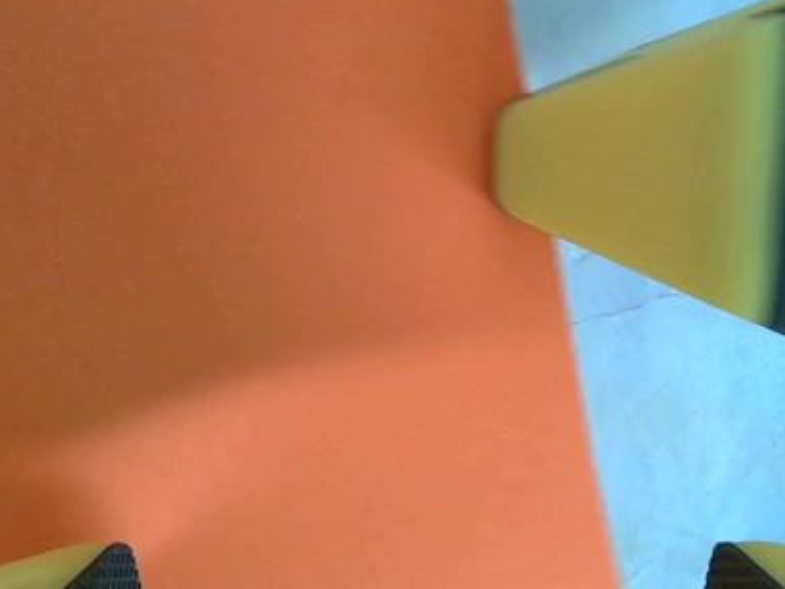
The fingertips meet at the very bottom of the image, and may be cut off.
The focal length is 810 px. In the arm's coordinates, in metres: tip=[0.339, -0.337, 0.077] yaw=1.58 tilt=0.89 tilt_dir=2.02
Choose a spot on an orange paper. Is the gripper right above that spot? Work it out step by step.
Orange paper: pixel (143, 58)
Where the gripper would land: (166, 476)
Error right in the image ≈ 0.000 m
Error up in the image ≈ 0.064 m
Image right, in the arm's axes = (cos(yaw), sin(yaw)) = (cos(1.58), sin(1.58)) = (-0.009, 1.000)
Image up, in the arm's axes = (-sin(yaw), cos(yaw)) = (-1.000, -0.009)
Move = error right × image right + error up × image up = 0.000 × (-0.009, 1.000) + 0.064 × (-1.000, -0.009) = (-0.064, -0.001) m
New position = tip + move = (0.339, -0.337) + (-0.064, -0.001) = (0.275, -0.338) m
Distance to move = √((-0.064)² + (-0.001)²) = 0.064 m
Lined up (within 0.02 m)? 0.064 ≥ 0.02, so no
